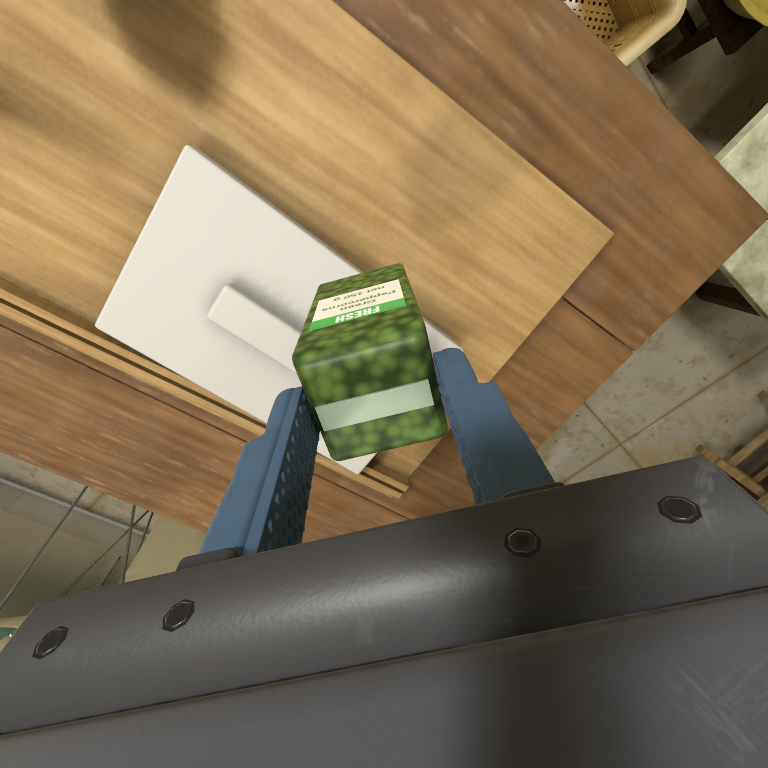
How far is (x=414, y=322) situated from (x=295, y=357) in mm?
42

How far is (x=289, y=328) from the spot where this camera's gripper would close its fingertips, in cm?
18.5

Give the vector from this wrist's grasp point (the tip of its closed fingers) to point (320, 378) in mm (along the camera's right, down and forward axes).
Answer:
(-18, -5, -14)

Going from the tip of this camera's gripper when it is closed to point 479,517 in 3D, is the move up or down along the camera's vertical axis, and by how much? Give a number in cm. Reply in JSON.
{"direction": "down", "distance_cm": 1.7}

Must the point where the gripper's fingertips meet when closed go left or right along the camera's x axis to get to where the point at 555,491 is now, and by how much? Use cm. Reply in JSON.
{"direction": "right", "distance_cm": 2.9}

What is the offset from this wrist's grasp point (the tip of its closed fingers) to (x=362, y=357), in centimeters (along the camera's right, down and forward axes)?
(-0.3, -1.2, -1.6)

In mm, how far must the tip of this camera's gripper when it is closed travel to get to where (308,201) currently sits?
224

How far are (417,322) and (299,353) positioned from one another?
41 mm

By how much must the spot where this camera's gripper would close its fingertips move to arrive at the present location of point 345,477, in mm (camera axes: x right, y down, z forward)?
(-38, 99, 301)

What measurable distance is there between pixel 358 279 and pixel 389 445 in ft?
0.31

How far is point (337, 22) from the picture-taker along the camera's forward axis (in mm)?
269

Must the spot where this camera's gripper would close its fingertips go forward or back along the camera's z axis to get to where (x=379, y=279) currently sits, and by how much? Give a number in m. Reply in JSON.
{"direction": "forward", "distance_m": 0.047}

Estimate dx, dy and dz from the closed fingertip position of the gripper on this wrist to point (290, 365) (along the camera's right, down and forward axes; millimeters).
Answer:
(-71, -18, 178)

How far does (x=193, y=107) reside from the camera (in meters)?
0.29

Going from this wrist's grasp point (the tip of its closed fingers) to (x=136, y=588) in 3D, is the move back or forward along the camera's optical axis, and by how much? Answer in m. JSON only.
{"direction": "back", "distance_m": 0.085}

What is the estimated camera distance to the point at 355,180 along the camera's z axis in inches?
12.27

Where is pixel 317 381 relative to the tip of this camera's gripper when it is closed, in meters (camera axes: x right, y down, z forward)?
(-0.019, -0.004, -0.013)

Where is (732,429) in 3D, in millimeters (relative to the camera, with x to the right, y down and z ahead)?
(1220, 159, 1455)

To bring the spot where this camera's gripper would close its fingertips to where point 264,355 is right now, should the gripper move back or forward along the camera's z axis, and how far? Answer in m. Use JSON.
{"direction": "forward", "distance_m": 0.189}

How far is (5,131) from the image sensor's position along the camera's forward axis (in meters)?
0.29
